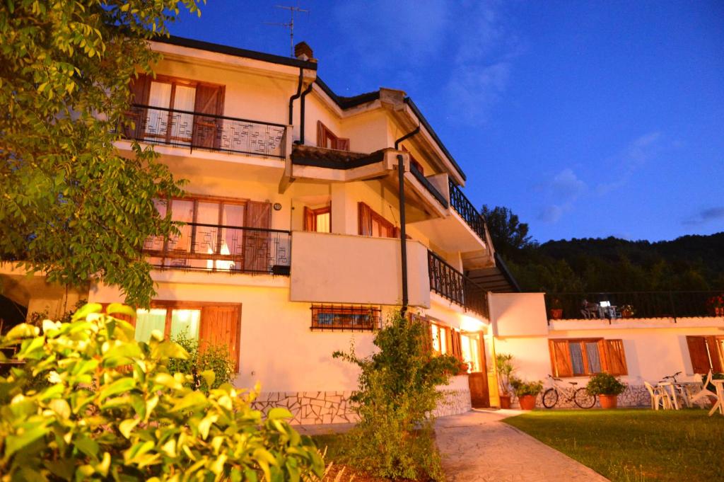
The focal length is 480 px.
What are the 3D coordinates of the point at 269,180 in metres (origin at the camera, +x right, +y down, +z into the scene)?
(-2.66, -1.73, 13.67)

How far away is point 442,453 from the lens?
7.16m

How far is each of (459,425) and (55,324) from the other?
11.3m

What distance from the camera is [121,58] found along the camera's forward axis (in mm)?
8523

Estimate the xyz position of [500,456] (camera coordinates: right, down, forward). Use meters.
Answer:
(2.06, 3.20, 7.04)

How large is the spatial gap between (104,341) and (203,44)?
43.7 feet

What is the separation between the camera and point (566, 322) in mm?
20906

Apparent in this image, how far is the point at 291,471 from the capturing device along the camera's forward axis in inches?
55.4

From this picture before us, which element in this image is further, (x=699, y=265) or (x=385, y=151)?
(x=699, y=265)

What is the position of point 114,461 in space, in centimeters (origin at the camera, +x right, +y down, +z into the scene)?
(-73, 65, 139)

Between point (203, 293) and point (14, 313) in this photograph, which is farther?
point (14, 313)

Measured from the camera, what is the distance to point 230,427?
144cm

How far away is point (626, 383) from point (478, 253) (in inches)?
318

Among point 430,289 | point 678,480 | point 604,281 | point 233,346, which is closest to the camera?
point 678,480

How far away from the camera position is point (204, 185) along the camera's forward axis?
525 inches

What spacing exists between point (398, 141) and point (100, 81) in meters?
9.67

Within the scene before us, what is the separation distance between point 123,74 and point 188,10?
2037 millimetres

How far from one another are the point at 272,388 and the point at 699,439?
8695 mm

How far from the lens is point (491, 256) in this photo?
20984 millimetres

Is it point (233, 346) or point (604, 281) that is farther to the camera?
point (604, 281)

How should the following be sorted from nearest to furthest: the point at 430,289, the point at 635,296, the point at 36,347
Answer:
1. the point at 36,347
2. the point at 430,289
3. the point at 635,296

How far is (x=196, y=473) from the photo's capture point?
1388 mm

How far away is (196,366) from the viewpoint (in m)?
8.16
